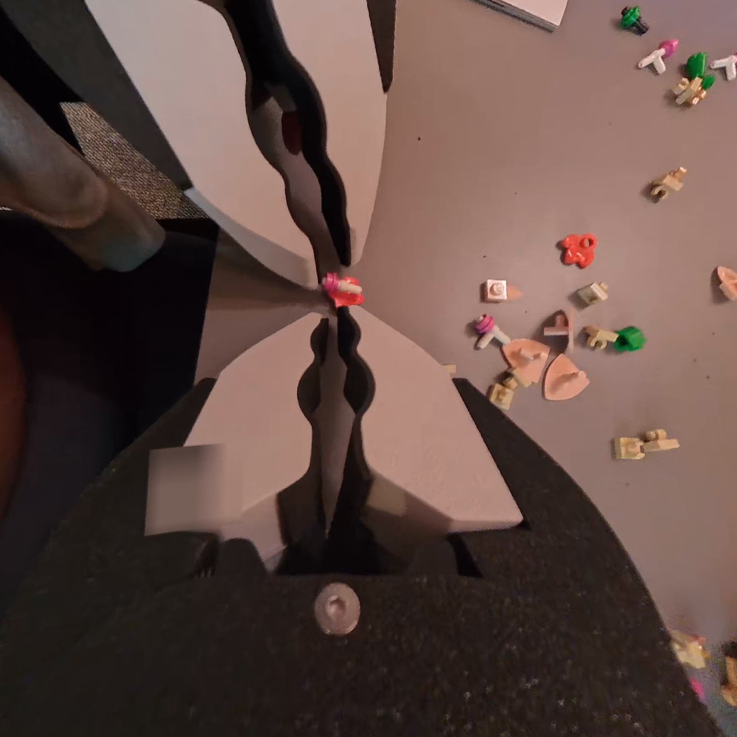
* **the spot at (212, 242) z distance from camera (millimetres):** 294
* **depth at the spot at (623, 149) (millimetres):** 181
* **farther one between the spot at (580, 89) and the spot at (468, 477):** spot at (580, 89)
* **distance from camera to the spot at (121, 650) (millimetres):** 45
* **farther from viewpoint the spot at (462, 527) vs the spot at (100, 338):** spot at (100, 338)
